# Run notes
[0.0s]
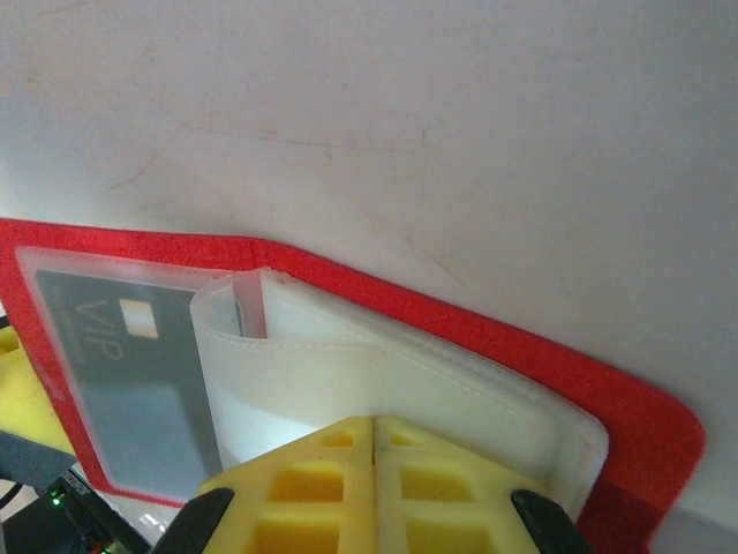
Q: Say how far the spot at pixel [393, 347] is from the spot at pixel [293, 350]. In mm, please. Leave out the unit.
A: 23
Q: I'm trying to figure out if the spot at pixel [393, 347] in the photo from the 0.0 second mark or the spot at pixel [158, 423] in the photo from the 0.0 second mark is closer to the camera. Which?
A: spot at pixel [393, 347] in the photo from the 0.0 second mark
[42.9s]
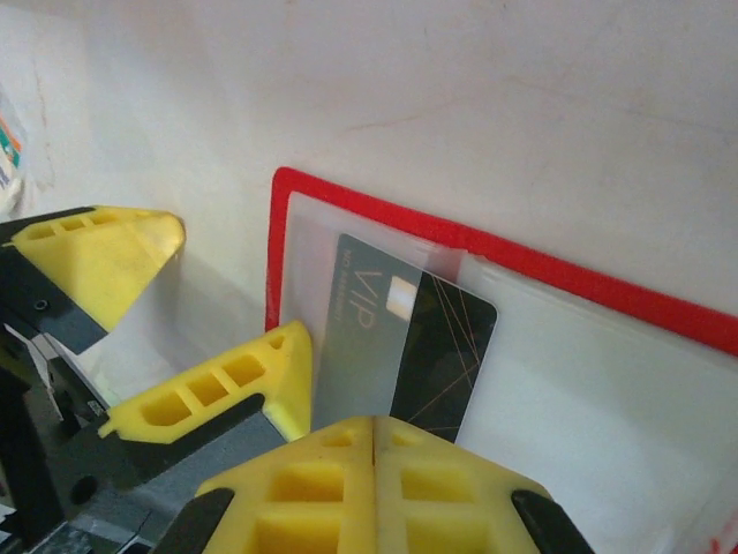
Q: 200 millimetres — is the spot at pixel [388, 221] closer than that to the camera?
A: yep
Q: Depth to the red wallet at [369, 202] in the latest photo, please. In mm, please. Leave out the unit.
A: 136
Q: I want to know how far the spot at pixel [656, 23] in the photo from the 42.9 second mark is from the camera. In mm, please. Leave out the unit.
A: 85
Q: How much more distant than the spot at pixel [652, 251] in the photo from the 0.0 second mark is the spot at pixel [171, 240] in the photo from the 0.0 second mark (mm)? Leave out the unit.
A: 46
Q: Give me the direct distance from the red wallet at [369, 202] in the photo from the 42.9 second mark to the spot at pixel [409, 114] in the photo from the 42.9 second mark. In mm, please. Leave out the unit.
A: 28
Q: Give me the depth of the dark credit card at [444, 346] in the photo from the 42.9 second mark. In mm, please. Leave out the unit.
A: 130
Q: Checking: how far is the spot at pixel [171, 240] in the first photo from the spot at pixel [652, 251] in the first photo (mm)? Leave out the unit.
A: 96
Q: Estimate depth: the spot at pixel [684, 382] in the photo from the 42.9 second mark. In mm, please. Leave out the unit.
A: 94
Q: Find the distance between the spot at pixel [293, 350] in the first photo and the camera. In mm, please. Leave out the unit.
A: 94
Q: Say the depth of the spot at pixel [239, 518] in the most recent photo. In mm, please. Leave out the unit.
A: 58
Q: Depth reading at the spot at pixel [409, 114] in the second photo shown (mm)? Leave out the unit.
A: 122
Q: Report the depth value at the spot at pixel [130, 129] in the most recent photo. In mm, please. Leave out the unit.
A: 222
